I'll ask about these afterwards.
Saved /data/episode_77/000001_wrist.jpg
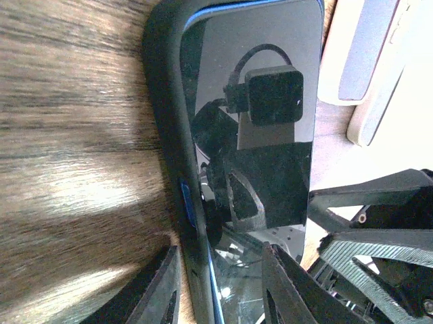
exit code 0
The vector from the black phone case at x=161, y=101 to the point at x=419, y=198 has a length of 6.7 inches.
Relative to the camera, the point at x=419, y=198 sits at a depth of 6.2 inches.
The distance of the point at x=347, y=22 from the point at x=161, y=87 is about 4.3 inches.
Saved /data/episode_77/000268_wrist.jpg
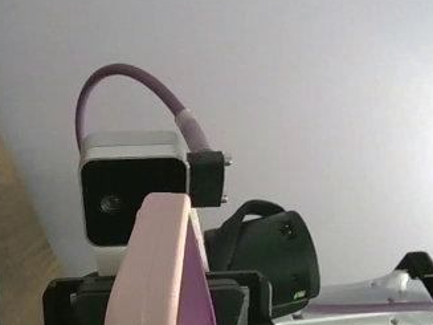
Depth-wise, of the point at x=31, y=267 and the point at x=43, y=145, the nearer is the point at x=31, y=267.
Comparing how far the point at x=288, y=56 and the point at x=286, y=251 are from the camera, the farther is the point at x=288, y=56.
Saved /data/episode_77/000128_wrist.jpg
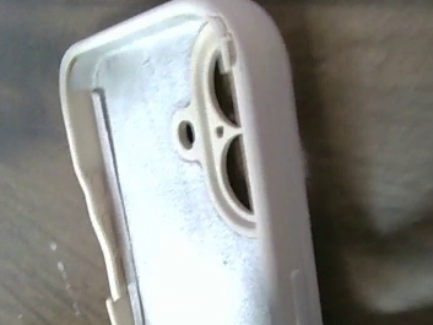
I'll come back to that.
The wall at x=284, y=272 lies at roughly 3.2 inches from the camera.
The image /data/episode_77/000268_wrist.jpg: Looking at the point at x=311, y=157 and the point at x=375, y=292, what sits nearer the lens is the point at x=375, y=292.
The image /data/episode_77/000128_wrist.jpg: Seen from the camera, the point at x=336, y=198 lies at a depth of 3.4 inches.
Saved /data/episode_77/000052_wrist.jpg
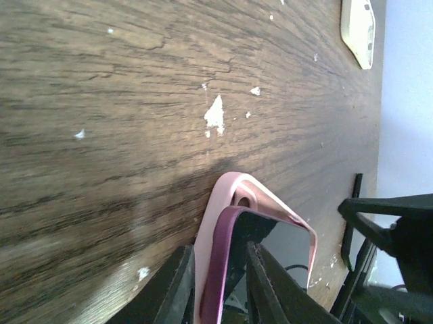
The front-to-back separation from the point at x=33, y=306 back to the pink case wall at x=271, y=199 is 3.8 inches.
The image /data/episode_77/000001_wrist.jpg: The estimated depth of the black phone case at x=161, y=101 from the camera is 2.5 inches.
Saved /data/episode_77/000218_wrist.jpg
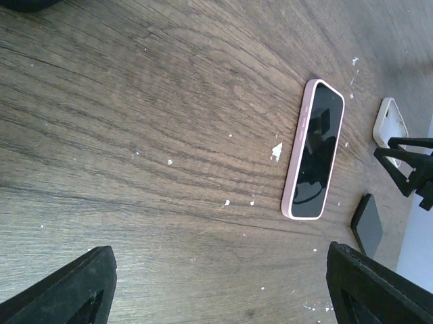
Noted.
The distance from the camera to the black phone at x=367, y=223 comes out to 17.6 inches.
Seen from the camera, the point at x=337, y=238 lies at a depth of 15.5 inches.
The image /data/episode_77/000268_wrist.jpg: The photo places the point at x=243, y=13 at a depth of 30.3 inches.
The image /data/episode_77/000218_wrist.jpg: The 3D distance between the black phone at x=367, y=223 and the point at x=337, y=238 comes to 3.7 inches.
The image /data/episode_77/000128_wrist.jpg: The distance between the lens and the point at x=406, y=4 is 2.7 inches.
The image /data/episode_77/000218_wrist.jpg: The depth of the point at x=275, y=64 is 9.6 inches.
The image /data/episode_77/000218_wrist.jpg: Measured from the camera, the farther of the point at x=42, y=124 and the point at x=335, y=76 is the point at x=335, y=76.
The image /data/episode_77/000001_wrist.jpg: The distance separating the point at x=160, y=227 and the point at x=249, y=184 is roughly 1.3 inches.
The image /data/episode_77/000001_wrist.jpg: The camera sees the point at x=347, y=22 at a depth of 4.9 inches.
